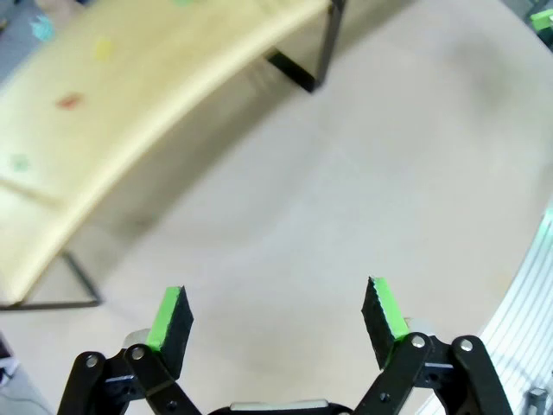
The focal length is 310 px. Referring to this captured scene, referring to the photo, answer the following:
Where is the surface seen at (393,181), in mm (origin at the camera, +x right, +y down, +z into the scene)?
(150, -39, 385)

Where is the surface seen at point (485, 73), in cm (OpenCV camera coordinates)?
(36.9, -24.6, 43.2)

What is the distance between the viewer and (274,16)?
235 millimetres

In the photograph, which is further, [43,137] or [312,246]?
[312,246]

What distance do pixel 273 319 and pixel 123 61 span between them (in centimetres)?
30.8

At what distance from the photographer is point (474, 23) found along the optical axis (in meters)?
0.457

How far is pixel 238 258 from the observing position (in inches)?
14.16

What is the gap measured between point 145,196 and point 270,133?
17.6cm

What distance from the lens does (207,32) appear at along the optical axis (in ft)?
0.754

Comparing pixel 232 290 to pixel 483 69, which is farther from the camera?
pixel 483 69

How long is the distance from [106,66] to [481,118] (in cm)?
51.2

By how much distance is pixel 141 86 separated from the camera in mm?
220

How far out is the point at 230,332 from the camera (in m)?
0.343

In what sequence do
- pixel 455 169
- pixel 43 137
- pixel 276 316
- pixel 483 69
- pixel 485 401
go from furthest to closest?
pixel 483 69, pixel 455 169, pixel 276 316, pixel 43 137, pixel 485 401

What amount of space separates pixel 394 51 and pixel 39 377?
2.401ft

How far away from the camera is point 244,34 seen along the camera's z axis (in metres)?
0.231

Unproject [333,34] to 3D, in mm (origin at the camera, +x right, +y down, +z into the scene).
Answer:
(58, -188, 290)

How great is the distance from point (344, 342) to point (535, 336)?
1.163ft

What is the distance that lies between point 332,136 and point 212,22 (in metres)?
0.214

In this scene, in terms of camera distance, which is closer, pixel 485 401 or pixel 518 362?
pixel 485 401

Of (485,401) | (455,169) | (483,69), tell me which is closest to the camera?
(485,401)

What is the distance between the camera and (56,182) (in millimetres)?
205

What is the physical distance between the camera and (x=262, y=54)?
0.777 feet
